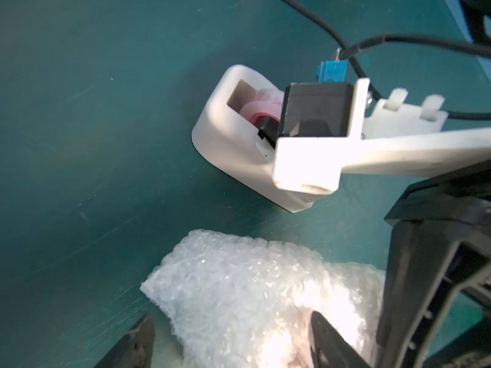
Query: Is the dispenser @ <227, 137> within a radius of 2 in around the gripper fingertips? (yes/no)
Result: no
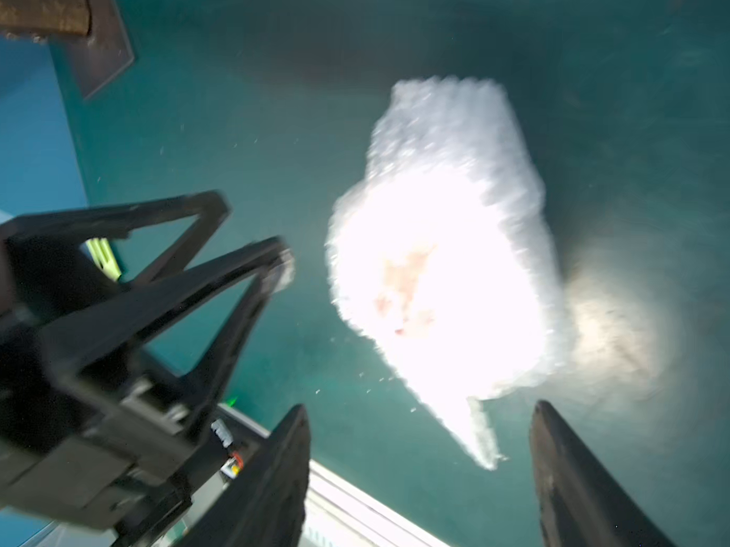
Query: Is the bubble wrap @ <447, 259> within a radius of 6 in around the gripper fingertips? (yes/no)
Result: yes
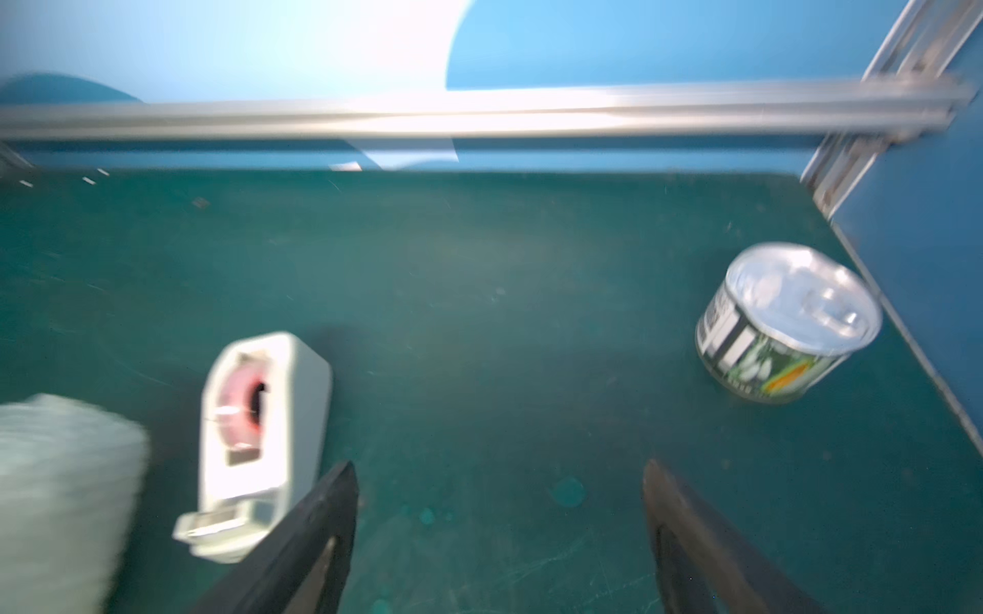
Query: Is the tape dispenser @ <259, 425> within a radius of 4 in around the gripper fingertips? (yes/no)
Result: no
